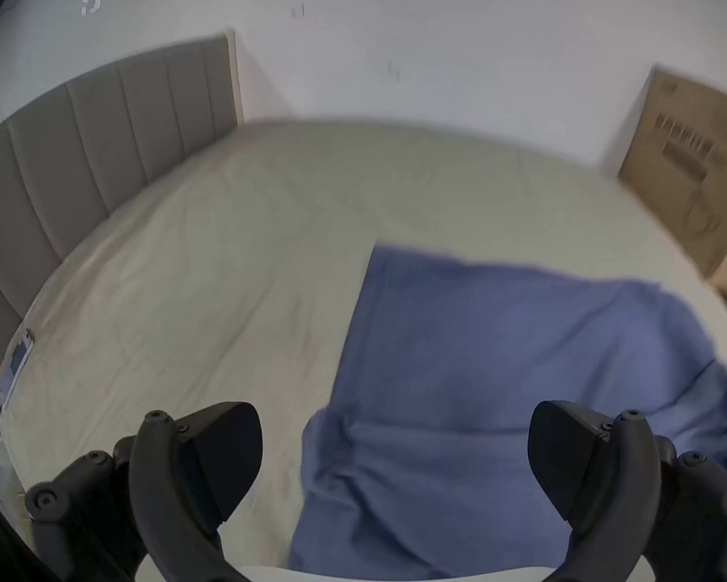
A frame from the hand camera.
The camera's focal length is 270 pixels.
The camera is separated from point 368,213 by 411mm.
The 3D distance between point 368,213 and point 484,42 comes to 731mm.
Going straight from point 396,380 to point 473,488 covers 117mm.
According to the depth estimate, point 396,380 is 239mm from the camera.
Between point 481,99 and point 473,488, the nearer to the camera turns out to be point 473,488.
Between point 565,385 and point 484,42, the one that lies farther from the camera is point 484,42.
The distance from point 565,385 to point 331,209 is 399mm.
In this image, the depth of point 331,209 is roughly 420mm.
